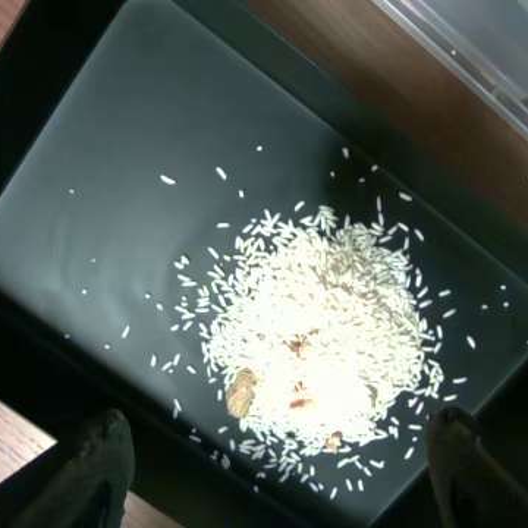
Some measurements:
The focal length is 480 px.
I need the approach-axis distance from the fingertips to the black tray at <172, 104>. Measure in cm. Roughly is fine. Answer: Along the gripper's pointing direction, the black tray at <172, 104> lies ahead of the fingertips by 15 cm.
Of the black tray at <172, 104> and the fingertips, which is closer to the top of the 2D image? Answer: The black tray at <172, 104> is closer to the top edge than the fingertips.
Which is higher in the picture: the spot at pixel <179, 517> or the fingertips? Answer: The fingertips are higher in the picture.
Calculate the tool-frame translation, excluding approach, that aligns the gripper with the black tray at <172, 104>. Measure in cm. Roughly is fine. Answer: Aligning the claw with the black tray at <172, 104> in the gripper's own frame takes 5 cm left and 4 cm up.
